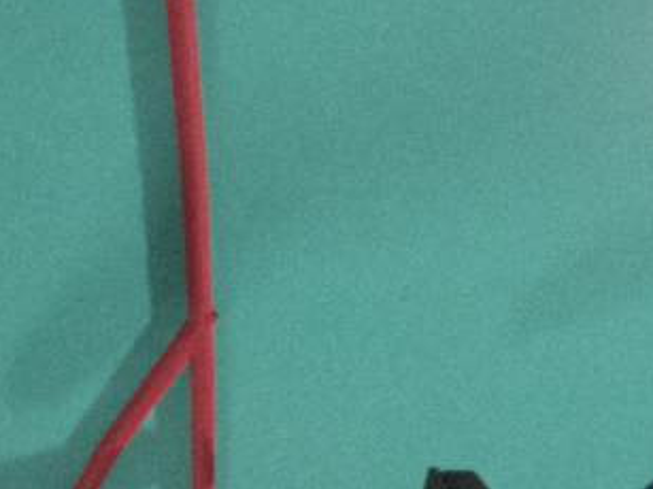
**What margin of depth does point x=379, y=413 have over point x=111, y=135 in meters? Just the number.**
0.029

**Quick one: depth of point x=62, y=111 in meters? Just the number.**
0.110

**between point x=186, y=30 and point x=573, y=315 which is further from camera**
point x=573, y=315

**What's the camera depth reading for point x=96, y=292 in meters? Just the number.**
0.120

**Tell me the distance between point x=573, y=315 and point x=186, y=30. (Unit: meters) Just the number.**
0.085

